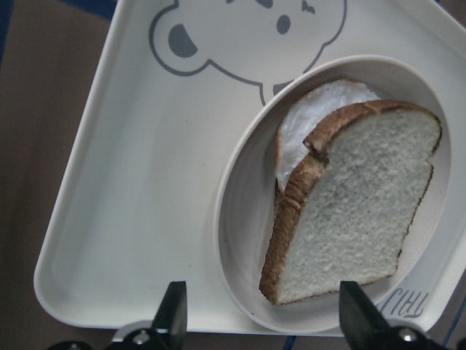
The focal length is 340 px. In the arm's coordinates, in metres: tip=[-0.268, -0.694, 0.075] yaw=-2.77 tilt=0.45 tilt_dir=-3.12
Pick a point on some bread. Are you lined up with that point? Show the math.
Bread: at (352, 197)
Spot straight below the gripper: (207, 236)
Error right in the image: about 0.078 m
Error up in the image: about 0.030 m
Image right, in the arm's axes = (cos(yaw), sin(yaw)) = (cos(-2.77), sin(-2.77)) = (-0.932, -0.363)
Image up, in the arm's axes = (-sin(yaw), cos(yaw)) = (0.363, -0.932)
Move = error right * image right + error up * image up = 0.078 * (-0.932, -0.363) + 0.030 * (0.363, -0.932) = (-0.062, -0.056) m
New position = tip + move = (-0.268, -0.694) + (-0.062, -0.056) = (-0.330, -0.750) m
Length of the move = sqrt((-0.062)^2 + (-0.056)^2) = 0.084 m
Lined up (within 0.02 m)? 0.084 >= 0.02, so no
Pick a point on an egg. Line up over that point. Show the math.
Egg: at (337, 94)
Spot straight below the gripper: (207, 236)
Error right in the image: about 0.077 m
Error up in the image: about 0.091 m
Image right, in the arm's axes = (cos(yaw), sin(yaw)) = (cos(-2.77), sin(-2.77)) = (-0.932, -0.363)
Image up, in the arm's axes = (-sin(yaw), cos(yaw)) = (0.363, -0.932)
Move = error right * image right + error up * image up = 0.077 * (-0.932, -0.363) + 0.091 * (0.363, -0.932) = (-0.039, -0.113) m
New position = tip + move = (-0.268, -0.694) + (-0.039, -0.113) = (-0.307, -0.807) m
Length of the move = sqrt((-0.039)^2 + (-0.113)^2) = 0.120 m
Lined up before moving (within 0.02 m)? 0.120 >= 0.02, so no
